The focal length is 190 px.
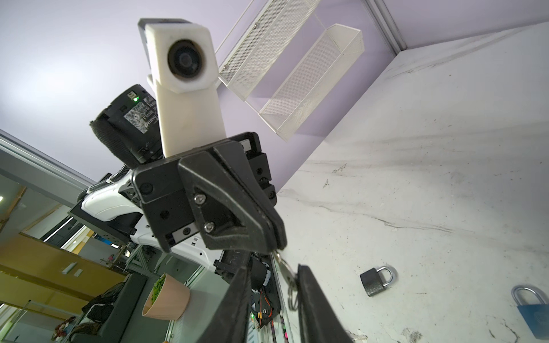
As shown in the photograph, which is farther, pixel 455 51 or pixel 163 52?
pixel 455 51

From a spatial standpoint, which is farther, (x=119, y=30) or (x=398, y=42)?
(x=398, y=42)

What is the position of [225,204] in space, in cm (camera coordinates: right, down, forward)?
(-2.5, 1.9, 10.4)

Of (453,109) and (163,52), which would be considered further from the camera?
(453,109)

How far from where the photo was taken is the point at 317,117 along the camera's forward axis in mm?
705

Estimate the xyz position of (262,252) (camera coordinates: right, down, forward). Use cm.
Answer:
(-0.4, 3.9, 9.3)

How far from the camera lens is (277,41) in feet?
1.681

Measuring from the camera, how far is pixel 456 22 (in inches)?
18.96

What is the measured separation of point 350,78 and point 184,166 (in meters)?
0.718

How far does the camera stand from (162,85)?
110 millimetres

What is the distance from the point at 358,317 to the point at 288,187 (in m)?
0.419

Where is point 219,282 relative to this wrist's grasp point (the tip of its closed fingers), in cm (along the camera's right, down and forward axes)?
(-17.7, 33.0, 57.5)

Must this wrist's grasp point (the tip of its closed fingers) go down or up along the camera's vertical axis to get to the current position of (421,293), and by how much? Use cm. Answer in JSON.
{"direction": "down", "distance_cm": 11.4}

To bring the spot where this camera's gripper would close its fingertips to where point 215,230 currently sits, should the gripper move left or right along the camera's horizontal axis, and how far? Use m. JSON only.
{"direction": "left", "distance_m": 0.037}

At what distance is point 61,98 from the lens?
54.9 centimetres

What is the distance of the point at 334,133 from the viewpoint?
2.180ft

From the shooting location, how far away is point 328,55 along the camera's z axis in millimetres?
603

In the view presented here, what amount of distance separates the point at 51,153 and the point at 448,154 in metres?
1.022

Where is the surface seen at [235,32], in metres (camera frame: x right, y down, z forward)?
(-0.104, -0.365, 0.560)

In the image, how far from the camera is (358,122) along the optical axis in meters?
0.593

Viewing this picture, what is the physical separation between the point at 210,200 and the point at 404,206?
361 millimetres

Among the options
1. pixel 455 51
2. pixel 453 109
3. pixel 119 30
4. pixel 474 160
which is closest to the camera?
pixel 474 160

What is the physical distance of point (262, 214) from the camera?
91 mm

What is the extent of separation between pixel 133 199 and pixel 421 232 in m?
0.454

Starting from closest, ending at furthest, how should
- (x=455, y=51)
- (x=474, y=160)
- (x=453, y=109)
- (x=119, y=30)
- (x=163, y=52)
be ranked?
(x=163, y=52) → (x=474, y=160) → (x=453, y=109) → (x=455, y=51) → (x=119, y=30)

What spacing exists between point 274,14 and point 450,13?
1.457 feet

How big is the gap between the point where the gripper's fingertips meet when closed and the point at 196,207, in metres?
0.062
